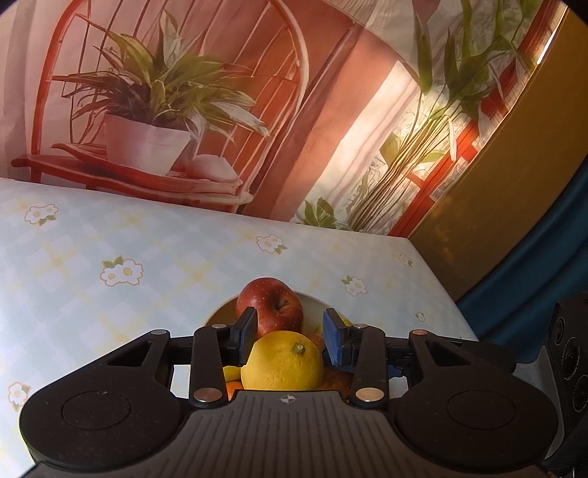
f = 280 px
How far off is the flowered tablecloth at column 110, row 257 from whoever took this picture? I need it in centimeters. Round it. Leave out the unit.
24

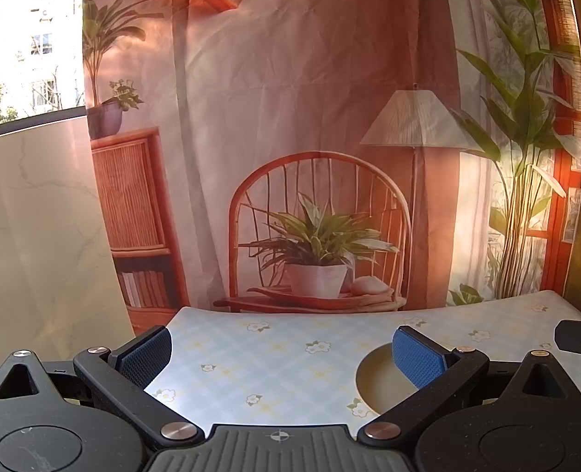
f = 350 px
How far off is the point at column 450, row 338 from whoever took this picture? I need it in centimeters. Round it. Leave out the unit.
57

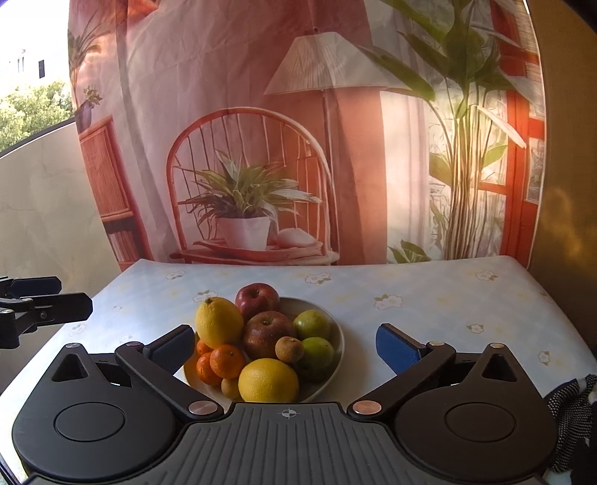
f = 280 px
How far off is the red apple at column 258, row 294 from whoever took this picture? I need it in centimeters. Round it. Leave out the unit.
36

